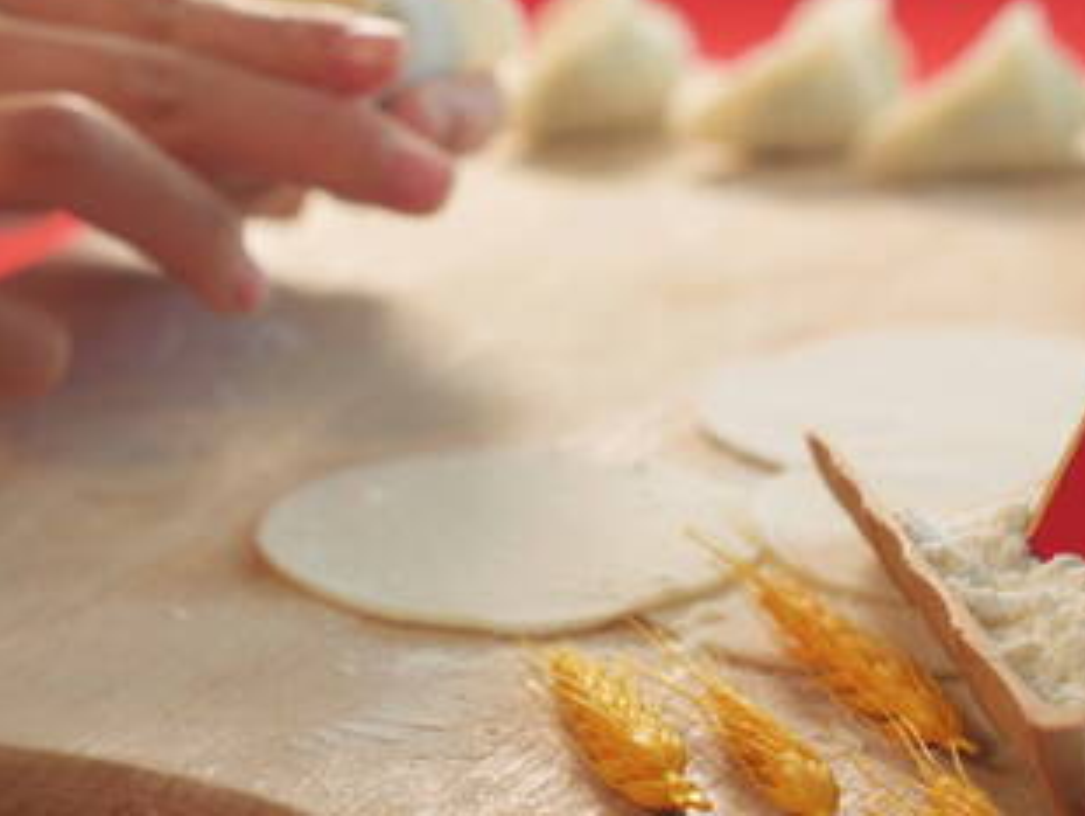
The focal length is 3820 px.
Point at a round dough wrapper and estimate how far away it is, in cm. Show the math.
Location: (505, 541)
Opposite edges: (257, 541), (747, 541)
Size in the image = 747 - 257 = 490 px
Physical size ≈ 8.7 cm
Depth = focal length * physical size / size in the image = 3820 * 8.7 / 490 = 67.8 cm
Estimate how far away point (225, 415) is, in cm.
74.7
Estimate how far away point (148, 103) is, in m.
0.74
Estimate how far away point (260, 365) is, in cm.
77.2
